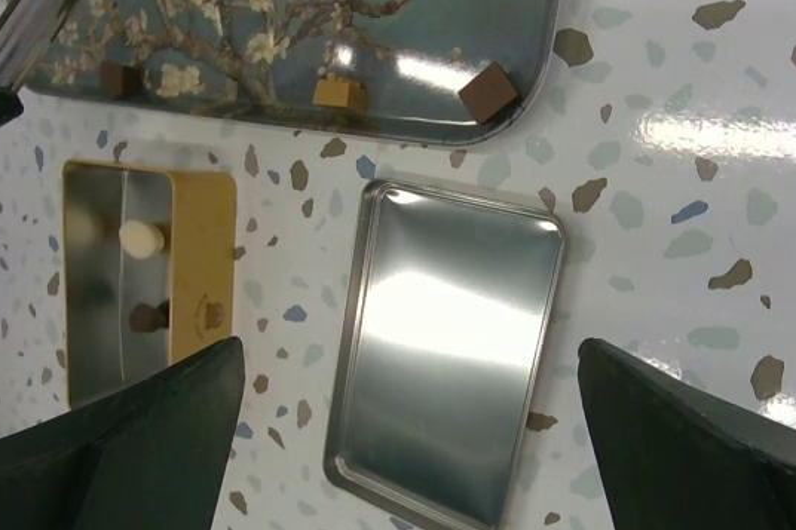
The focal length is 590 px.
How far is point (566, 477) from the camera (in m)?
0.30
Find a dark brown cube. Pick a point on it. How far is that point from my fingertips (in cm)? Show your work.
Where the fingertips would meet: pixel (410, 352), depth ≈ 14.9 cm
Dark brown cube: pixel (487, 94), depth ≈ 27.8 cm
Ahead = object depth - fingertip depth = 27.8 - 14.9 = 12.9 cm
Right of the fingertips ≈ 3.6 cm
Down from the fingertips ≈ -10.7 cm
Distance = √(ahead² + right² + down²) = √(12.9² + 3.6² + (-10.7)²) = 17.1 cm
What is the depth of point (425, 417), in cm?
34.0
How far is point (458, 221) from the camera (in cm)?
31.6
